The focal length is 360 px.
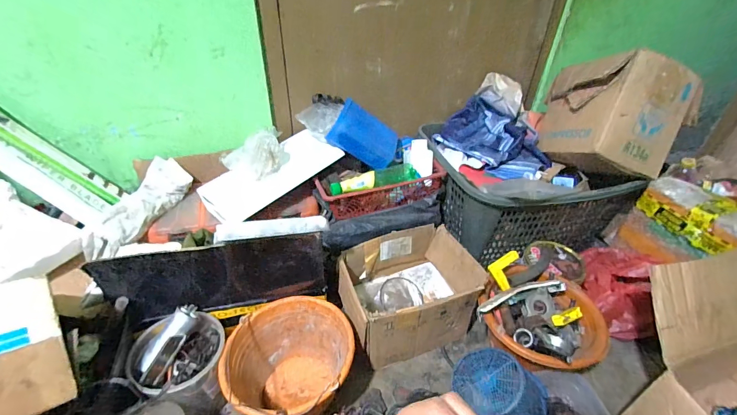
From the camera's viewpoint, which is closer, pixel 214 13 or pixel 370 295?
pixel 214 13

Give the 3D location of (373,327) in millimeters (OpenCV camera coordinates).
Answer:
(10, 245, 723)

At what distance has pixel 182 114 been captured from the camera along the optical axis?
866mm

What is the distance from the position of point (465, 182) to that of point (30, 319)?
32.99 inches

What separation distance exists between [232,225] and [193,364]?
0.30 meters

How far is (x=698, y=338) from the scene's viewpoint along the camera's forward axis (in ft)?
2.10

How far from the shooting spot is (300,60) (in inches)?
35.20

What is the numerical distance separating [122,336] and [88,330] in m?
0.07

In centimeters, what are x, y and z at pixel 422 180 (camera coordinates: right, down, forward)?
(13.8, -6.9, 91.4)

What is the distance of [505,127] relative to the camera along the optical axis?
3.369 feet

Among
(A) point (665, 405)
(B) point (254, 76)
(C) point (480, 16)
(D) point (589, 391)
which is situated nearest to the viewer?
(A) point (665, 405)

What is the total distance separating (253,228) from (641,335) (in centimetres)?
93.3

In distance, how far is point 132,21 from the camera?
0.72 meters

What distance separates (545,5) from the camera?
1014mm

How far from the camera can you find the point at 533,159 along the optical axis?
40.05 inches

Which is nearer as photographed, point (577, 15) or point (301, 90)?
point (301, 90)

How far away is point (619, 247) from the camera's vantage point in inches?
37.27

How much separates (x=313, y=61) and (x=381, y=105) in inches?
8.93

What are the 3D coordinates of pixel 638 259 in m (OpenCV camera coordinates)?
(0.691, 0.133, 0.906)

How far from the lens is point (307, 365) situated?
83.8 centimetres

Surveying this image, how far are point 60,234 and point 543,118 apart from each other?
1.24m

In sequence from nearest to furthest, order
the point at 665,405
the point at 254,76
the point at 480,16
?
the point at 665,405, the point at 254,76, the point at 480,16
